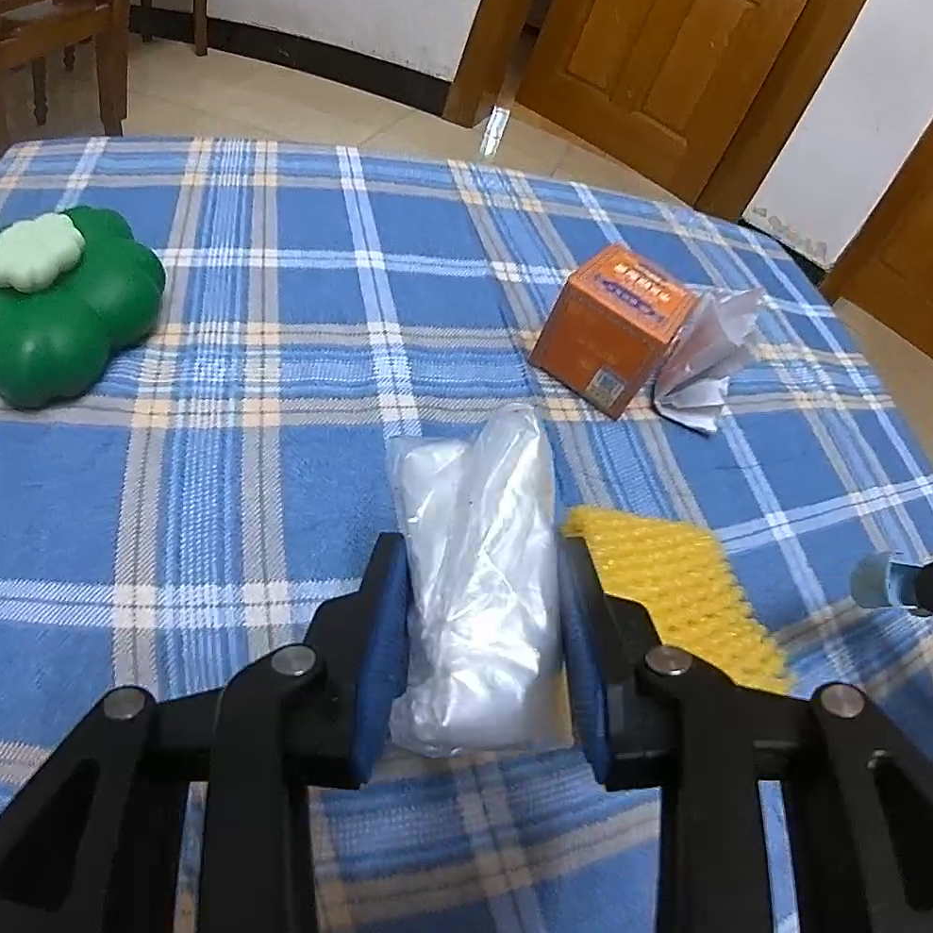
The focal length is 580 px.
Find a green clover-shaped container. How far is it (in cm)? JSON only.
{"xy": [42, 346], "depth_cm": 14.4}
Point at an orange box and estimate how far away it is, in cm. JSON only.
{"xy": [614, 321], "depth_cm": 20.7}
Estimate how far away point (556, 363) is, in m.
0.23
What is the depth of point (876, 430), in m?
0.30
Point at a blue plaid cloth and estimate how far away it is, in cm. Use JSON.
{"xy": [210, 521], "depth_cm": 15.4}
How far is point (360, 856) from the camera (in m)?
0.11
